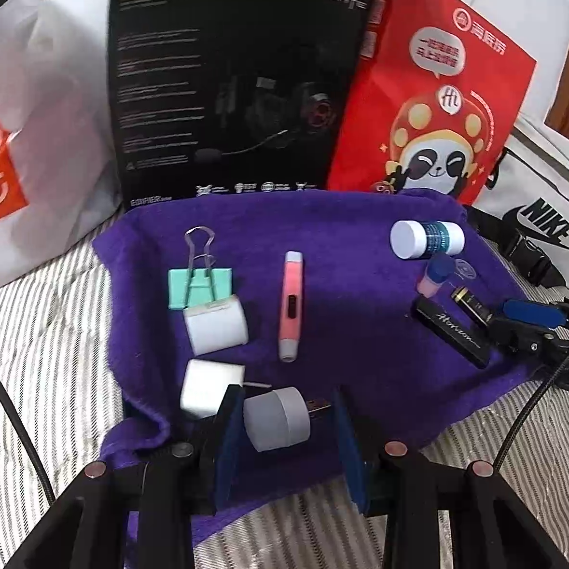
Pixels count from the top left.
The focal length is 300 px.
**Question:** Hooking the green binder clip and towing it rightward across the picture would take it which way, away from the centre or toward the centre?
**Answer:** toward the centre

**Question:** Would shoving the green binder clip rightward bring it closer to the middle of the picture?
**Answer:** yes

**Question:** Should the photographer's focus distance for the grey USB plug be set nearer or farther compared with that for the green binder clip?
**Answer:** nearer

**Question:** If a printer prints this photo starting from its bottom edge, which of the green binder clip or the grey USB plug gets printed first?
**Answer:** the grey USB plug

